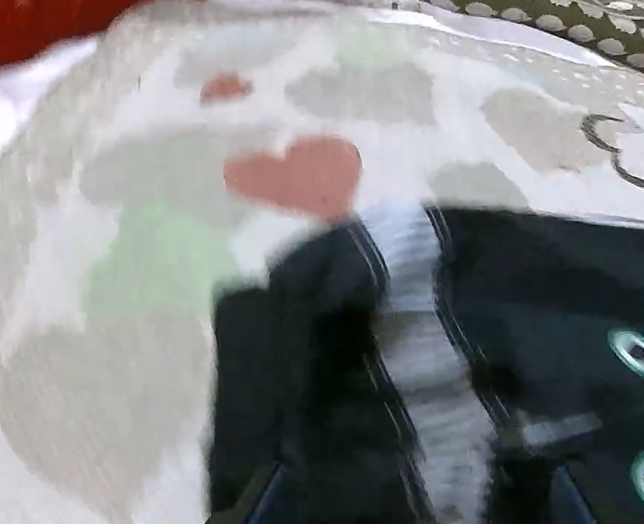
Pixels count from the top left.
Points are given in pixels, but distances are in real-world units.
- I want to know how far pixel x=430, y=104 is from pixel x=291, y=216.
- 0.177 meters
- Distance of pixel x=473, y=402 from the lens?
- 0.187 meters
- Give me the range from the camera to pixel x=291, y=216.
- 0.279 meters
